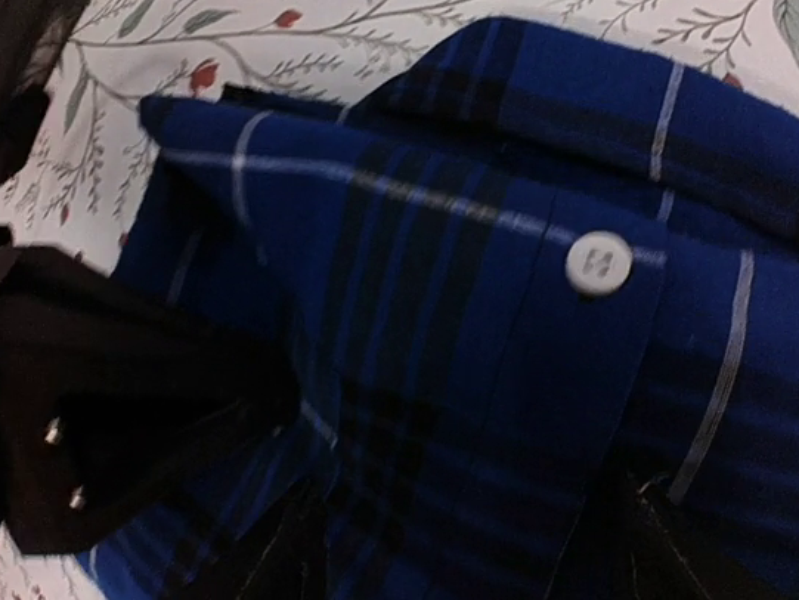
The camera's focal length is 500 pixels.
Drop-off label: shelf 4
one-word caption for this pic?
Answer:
Plaid
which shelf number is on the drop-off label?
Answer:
The label says shelf 4.
Does aligning the hand with the button placket seen at 598,263 involve moving right?
Answer:
Yes
Tell me the along-axis distance from the gripper's tips to the button placket seen at 598,263.
Answer:
2.0 centimeters
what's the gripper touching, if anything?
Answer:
blue plaid cloth
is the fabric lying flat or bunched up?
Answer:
It's bunched up and folded over itself.
